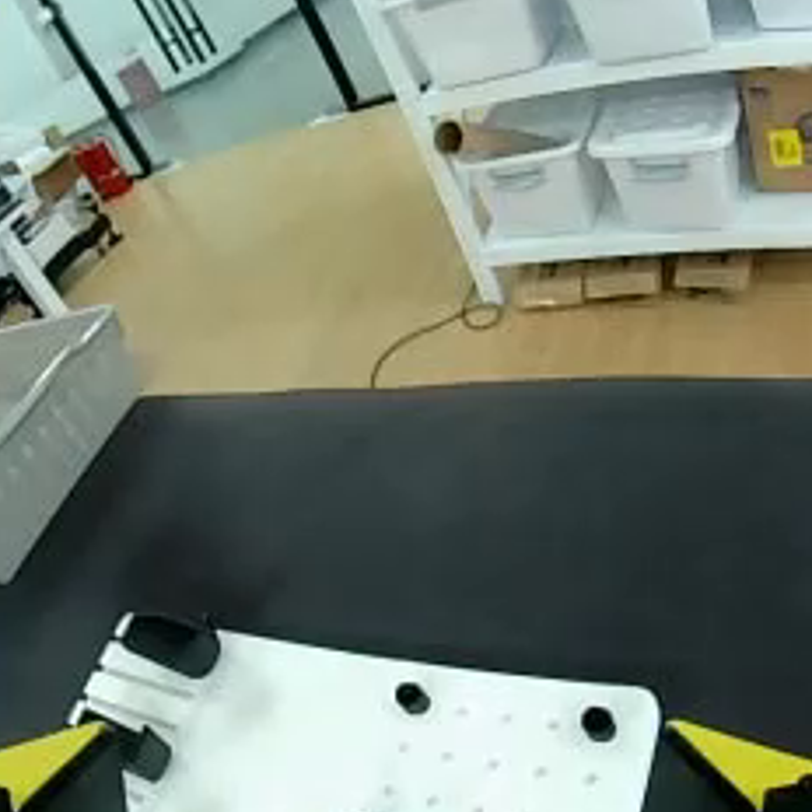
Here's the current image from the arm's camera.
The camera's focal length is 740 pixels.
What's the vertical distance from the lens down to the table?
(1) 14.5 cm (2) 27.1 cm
2
